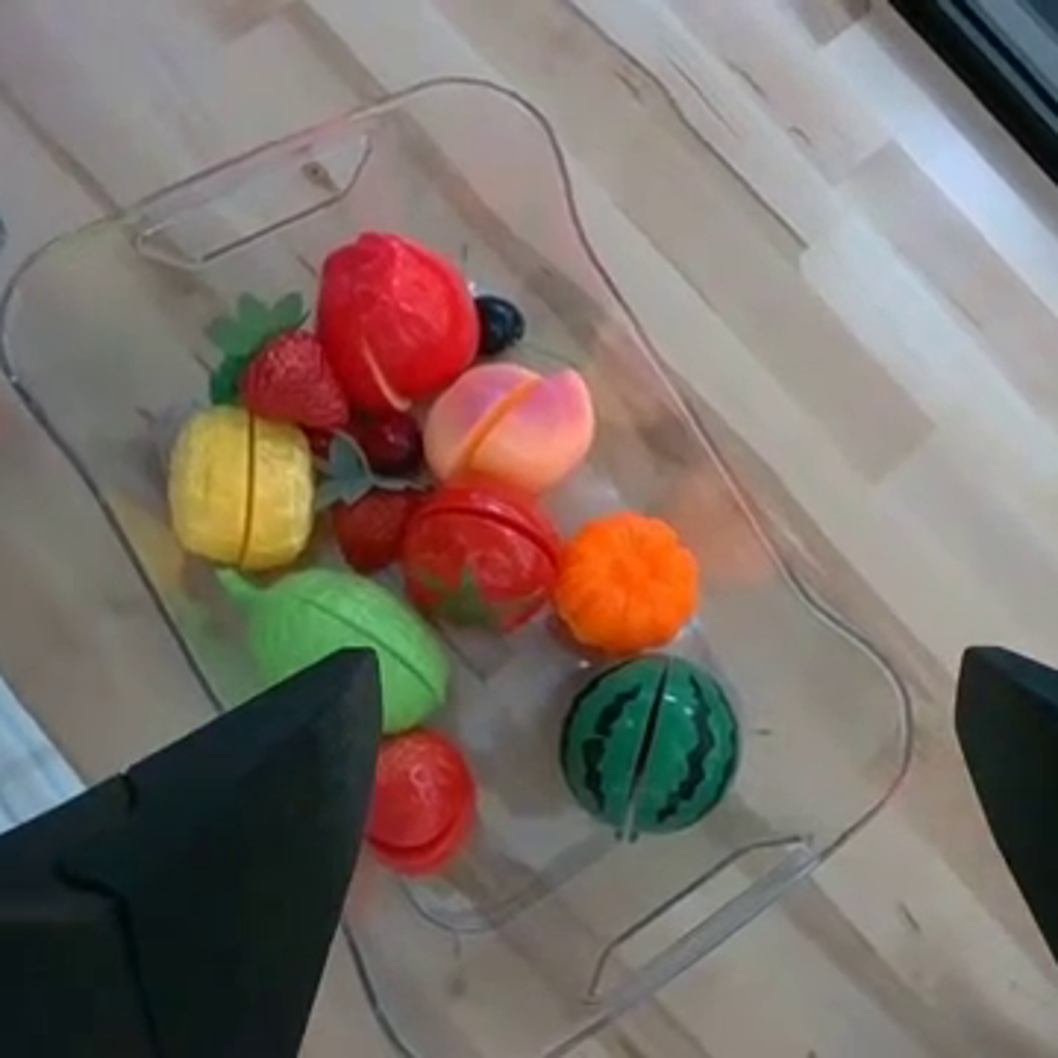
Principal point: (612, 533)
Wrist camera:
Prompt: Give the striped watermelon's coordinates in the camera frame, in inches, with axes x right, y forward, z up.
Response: 0.5, 12.0, -2.7

